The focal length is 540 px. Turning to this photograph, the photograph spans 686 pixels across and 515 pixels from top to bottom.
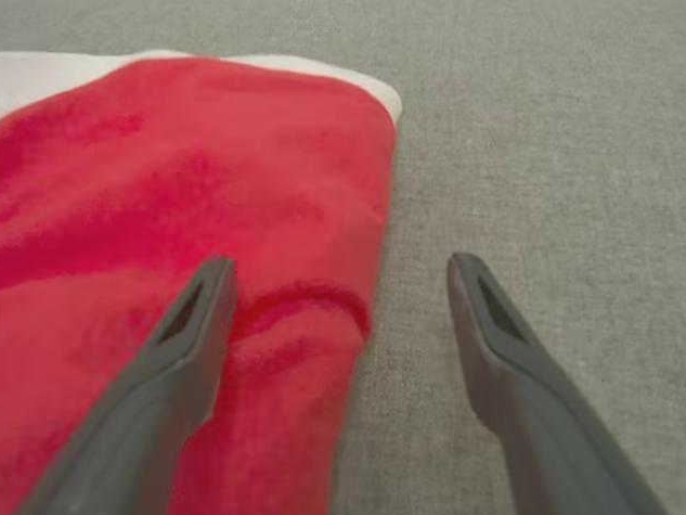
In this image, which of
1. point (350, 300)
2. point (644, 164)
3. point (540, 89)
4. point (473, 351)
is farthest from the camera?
point (540, 89)

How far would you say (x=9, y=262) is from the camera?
0.133 metres

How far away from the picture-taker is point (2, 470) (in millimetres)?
98

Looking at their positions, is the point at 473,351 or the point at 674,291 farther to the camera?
the point at 674,291

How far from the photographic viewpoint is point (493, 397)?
0.083 m

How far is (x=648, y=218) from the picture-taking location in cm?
16.1

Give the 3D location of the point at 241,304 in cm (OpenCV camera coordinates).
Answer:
(-2.2, 1.0, 11.6)

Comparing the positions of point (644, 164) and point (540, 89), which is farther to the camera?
point (540, 89)

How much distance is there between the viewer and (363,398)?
0.442 ft

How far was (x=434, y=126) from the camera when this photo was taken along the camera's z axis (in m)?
0.193

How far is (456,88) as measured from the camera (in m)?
0.207

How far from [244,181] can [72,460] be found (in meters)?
0.079

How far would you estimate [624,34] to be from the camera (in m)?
0.228

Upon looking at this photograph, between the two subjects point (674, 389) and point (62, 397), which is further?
point (674, 389)

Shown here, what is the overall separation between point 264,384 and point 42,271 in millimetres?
66

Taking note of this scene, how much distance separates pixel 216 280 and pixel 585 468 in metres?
0.071

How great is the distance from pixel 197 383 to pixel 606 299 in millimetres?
113

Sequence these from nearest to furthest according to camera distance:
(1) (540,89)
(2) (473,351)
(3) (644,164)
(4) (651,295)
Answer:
(2) (473,351), (4) (651,295), (3) (644,164), (1) (540,89)

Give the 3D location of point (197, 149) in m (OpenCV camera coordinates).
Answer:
(-0.037, -0.028, 0.135)

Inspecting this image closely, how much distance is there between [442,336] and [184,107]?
0.095 metres

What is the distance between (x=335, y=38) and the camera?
23.8 centimetres

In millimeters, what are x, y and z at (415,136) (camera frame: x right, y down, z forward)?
(26, -44, 190)

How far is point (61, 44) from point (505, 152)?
0.688 ft
